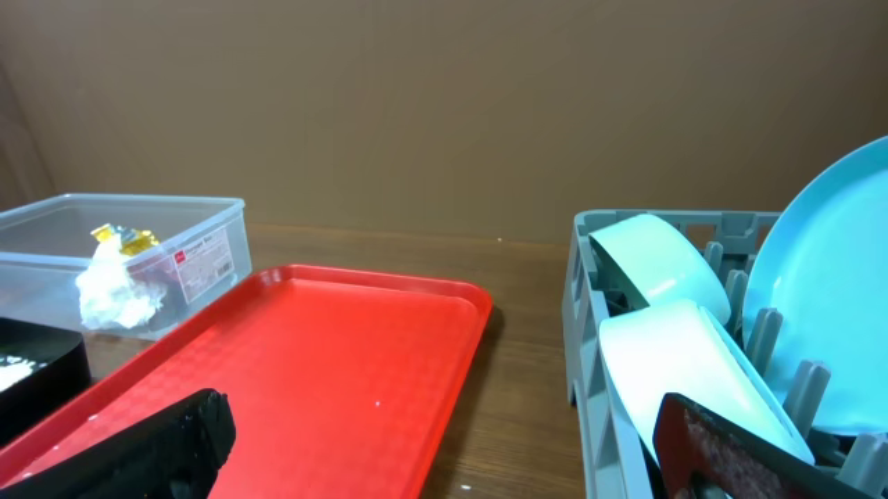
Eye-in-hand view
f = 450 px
- How far should you strafe to line up with the red serving tray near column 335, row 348? I need it in meters.
- It comes to 0.101 m left.
- How far should the hand move laterally to line up with the large grey pegged plastic rack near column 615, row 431? I need it in meters.
- Looks like 0.079 m right.
- From the fingertips, how far forward (along the gripper axis) is the red serving tray? I need it in meters.
- Close to 0.277 m.
- Advance the TCP 0.05 m along its approach direction: would it remain short of the large grey pegged plastic rack? Answer yes or no.
- Yes.
